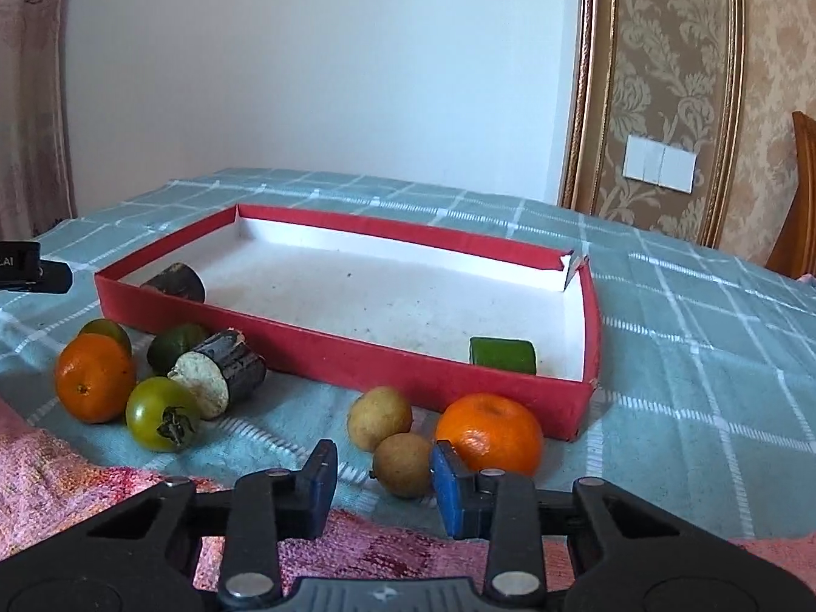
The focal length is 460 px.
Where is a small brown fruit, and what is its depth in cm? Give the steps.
Position in the image: (399, 462)
Edge pixels: (400, 497), (401, 433)
Size in the image = sqrt((401 - 400)^2 + (497 - 433)^2) = 64 px
Real size: about 2.5 cm
Distance = focal length * real size / size in the image = 460 * 2.5 / 64 = 18.0 cm
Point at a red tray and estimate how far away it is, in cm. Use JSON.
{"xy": [470, 271], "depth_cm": 36.7}
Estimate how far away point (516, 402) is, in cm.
18.4
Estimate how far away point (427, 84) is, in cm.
81.9
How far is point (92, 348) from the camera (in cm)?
18.5
